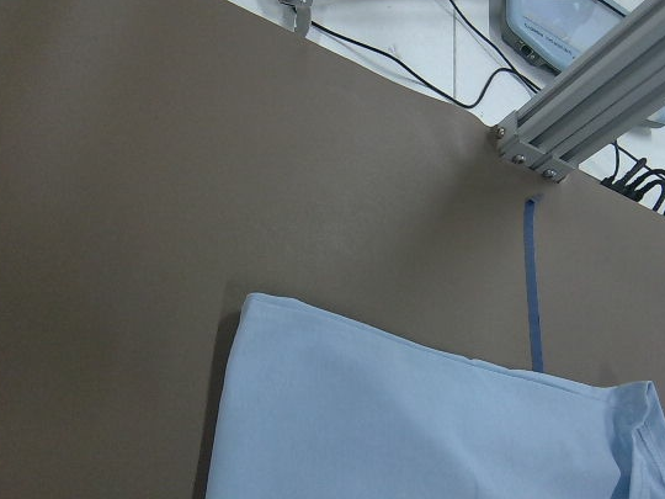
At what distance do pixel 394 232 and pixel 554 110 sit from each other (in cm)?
15.3

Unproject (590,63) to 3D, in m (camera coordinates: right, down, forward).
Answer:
(0.175, -0.126, 0.385)

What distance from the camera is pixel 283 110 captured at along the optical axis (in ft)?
1.232

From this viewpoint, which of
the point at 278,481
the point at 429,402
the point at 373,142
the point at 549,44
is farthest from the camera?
the point at 549,44

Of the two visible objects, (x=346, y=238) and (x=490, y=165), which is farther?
(x=490, y=165)

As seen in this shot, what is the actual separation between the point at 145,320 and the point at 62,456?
68 mm

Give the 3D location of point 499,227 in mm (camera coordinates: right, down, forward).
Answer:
(125, -17, 424)

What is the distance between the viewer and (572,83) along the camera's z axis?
397 mm

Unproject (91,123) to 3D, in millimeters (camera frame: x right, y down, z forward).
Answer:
(-127, -66, 310)

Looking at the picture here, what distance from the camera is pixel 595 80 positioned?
0.380 metres

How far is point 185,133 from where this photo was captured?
333 mm

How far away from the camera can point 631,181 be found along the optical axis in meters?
0.674

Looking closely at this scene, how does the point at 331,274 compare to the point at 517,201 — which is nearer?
the point at 331,274

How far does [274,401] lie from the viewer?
287 millimetres

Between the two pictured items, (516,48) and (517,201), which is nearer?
(517,201)

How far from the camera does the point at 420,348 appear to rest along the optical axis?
341mm

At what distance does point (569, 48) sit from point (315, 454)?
0.683 meters

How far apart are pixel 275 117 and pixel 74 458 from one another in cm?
22.6

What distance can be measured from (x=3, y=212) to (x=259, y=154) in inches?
5.53

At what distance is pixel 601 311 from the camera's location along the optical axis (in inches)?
17.24

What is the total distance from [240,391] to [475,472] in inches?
5.78

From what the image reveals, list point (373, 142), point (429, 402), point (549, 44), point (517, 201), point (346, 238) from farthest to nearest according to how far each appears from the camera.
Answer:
point (549, 44) > point (517, 201) > point (373, 142) > point (346, 238) > point (429, 402)

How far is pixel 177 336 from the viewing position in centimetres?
28.2
